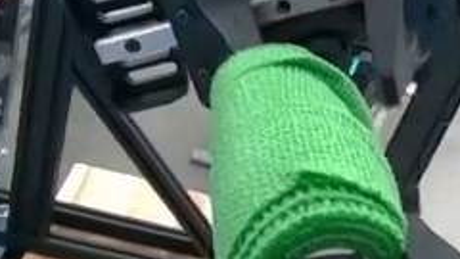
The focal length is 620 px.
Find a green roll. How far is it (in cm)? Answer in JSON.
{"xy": [303, 190], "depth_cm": 9.2}
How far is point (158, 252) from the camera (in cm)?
70.5
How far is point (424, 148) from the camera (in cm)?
62.1
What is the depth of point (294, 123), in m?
0.11
